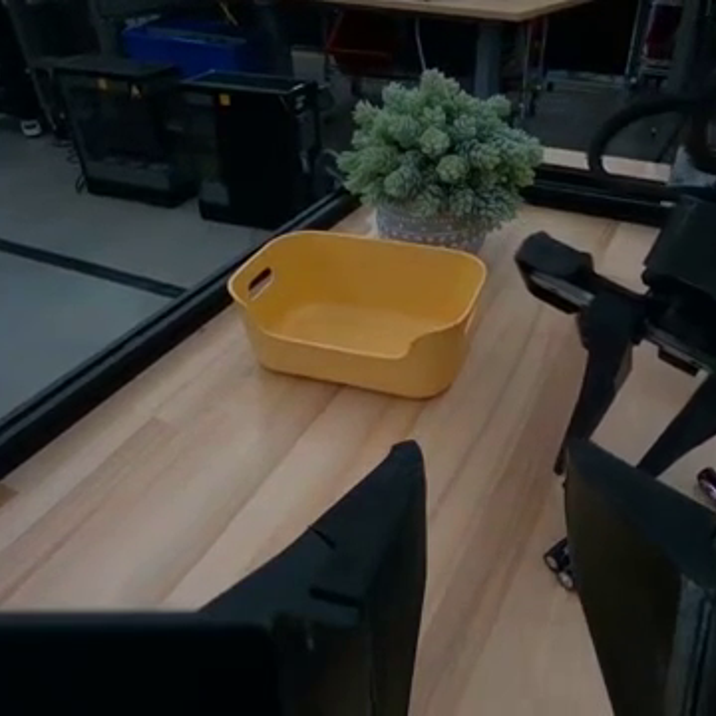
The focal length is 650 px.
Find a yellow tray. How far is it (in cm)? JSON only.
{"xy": [357, 301], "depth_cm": 47.9}
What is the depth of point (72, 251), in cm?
238.3
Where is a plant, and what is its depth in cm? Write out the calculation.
Pixel: (436, 162)
Edge pixels: (354, 121), (530, 182)
Size in pixels = √((530 - 354)² + (182 - 121)²) = 186 px
Real size ≈ 14.2 cm
Depth = focal length · real size / size in pixels = 650 · 14.2 / 186 = 49.6 cm
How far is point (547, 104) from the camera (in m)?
3.68
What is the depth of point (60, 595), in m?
0.29
